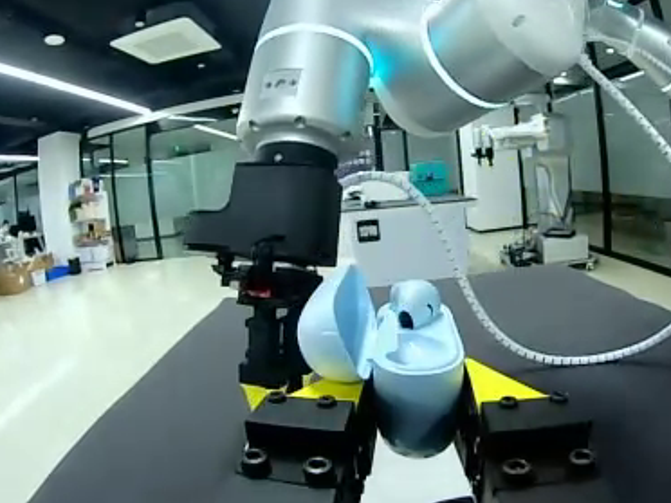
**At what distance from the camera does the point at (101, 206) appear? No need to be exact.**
Around 468 centimeters.

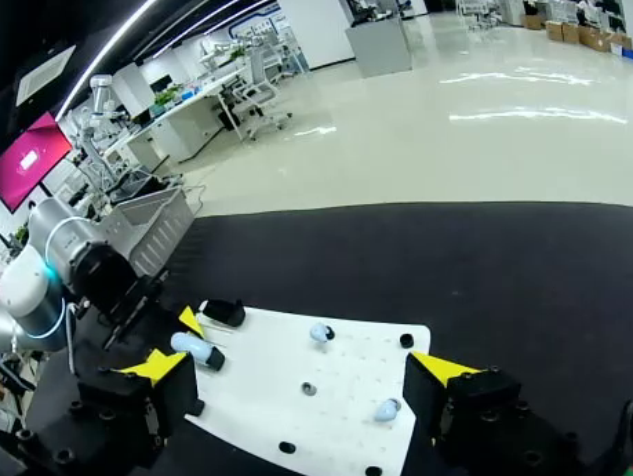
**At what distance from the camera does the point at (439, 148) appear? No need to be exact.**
Around 175 centimeters.

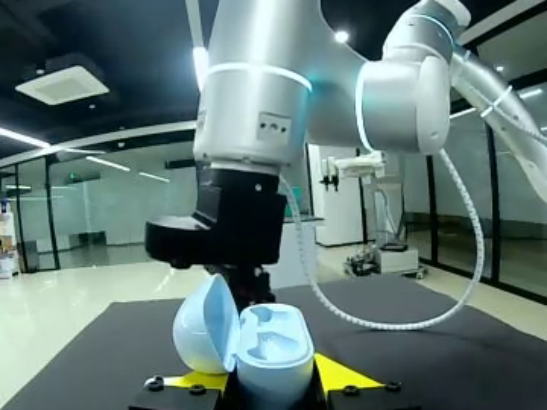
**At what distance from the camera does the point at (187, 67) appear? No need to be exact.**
Around 335 centimeters.

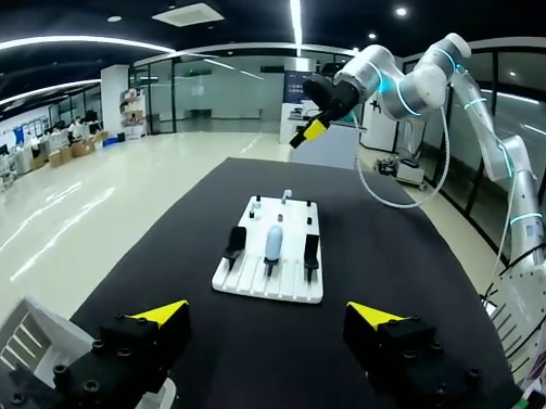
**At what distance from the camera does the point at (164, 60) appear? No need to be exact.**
Around 438 centimeters.

